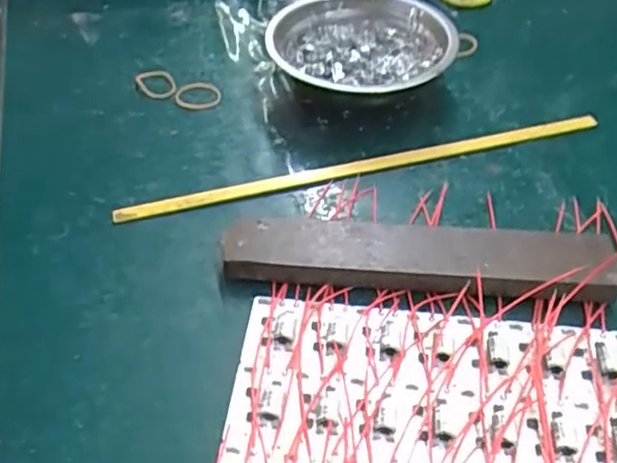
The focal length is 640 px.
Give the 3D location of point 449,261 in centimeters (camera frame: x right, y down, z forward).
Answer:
(7.1, 1.5, 32.4)

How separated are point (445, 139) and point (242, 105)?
5.54 inches

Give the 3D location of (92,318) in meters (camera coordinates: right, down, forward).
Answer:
(-0.112, 0.045, 0.331)

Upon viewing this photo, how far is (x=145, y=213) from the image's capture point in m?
0.382

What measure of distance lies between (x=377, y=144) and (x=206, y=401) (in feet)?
0.669

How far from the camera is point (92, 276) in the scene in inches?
13.67

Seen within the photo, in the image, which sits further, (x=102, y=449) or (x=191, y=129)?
(x=191, y=129)

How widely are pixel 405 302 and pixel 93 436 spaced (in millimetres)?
161

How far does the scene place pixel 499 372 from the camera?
301 millimetres

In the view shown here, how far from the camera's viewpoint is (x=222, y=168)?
1.336ft

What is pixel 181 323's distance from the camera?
1.082ft

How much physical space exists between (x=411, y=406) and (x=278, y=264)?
0.096 metres

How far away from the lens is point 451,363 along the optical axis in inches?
11.90

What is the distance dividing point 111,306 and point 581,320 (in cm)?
24.0

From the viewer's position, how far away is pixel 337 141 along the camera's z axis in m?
0.422

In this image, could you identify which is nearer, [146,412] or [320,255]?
[146,412]

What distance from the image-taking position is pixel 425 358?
0.307 meters

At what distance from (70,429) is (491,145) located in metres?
0.287

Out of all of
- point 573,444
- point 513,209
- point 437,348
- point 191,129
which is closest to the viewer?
point 573,444

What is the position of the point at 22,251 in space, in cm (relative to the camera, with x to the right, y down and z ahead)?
(-16.3, 1.1, 36.7)

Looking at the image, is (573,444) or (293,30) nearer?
(573,444)

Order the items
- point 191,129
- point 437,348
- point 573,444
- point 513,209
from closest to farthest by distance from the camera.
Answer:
point 573,444, point 437,348, point 513,209, point 191,129

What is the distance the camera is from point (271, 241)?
34.0 cm
